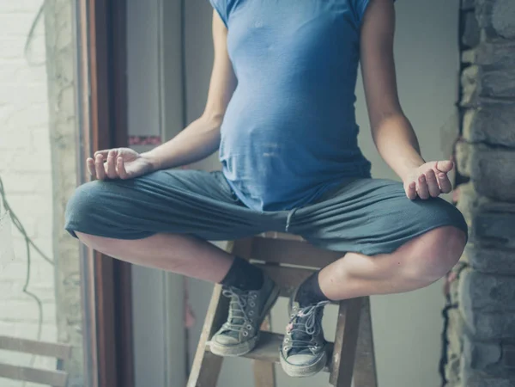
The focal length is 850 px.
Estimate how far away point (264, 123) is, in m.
1.943
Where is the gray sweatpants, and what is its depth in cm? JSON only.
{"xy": [231, 218], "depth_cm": 192.3}
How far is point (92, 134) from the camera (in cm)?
229.1
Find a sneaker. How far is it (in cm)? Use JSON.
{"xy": [304, 340], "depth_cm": 192.4}
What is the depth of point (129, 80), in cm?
242.3
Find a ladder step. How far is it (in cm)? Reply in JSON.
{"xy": [273, 349], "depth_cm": 197.2}
